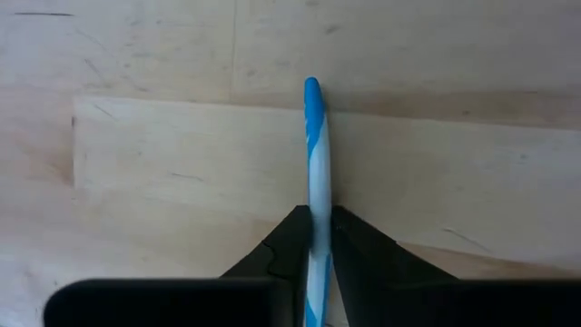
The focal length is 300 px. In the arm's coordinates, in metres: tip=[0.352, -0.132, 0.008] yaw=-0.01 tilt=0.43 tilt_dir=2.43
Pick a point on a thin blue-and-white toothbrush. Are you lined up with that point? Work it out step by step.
Thin blue-and-white toothbrush: at (316, 173)
Where the gripper would land: (320, 217)
Offset right in the image ≈ 0.000 m
Offset up in the image ≈ 0.018 m
Image right, in the arm's axes = (cos(yaw), sin(yaw)) = (cos(-0.01), sin(-0.01)) = (1.000, -0.010)
Image up, in the arm's axes = (-sin(yaw), cos(yaw)) = (0.010, 1.000)
Move = offset right * image right + offset up * image up = 0.000 * (1.000, -0.010) + 0.018 * (0.010, 1.000) = (0.000, 0.018) m
Target = tip + move = (0.352, -0.132) + (0.000, 0.018) = (0.352, -0.114) m
Length of the move = sqrt(0.000^2 + 0.018^2) = 0.018 m
Lined up (within 0.02 m)? 0.018 < 0.02, so yes
